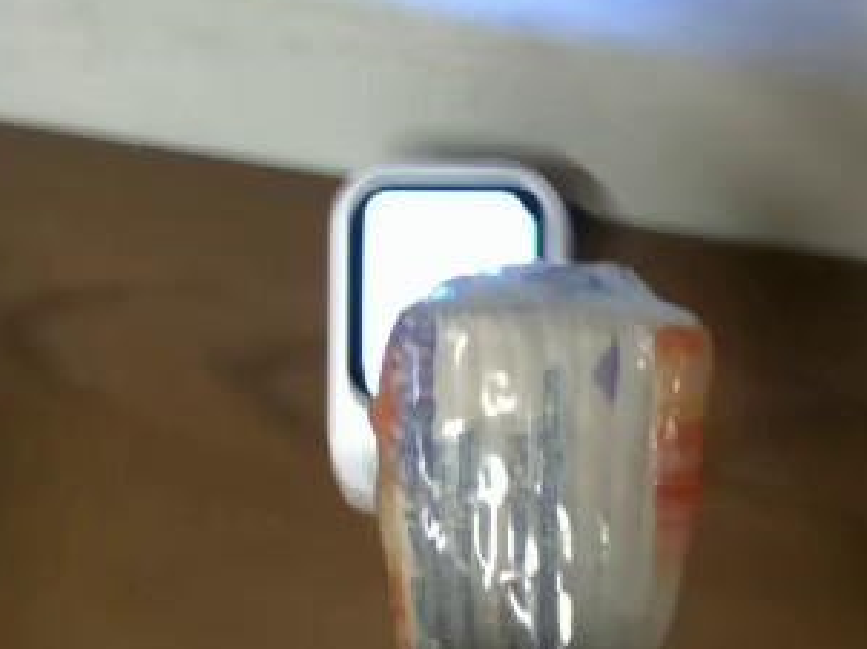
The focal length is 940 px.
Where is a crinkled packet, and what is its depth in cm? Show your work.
Pixel: (549, 366)
Endpoints: (389, 579), (672, 602)
Size in the image = sqrt((672 - 389)^2 + (602 - 579)^2) = 284 px
Actual size: about 2.3 cm
Depth = focal length * actual size / size in the image = 940 * 2.3 / 284 = 7.6 cm
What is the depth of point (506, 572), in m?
0.072
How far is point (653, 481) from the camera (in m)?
0.073
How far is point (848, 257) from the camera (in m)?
0.431
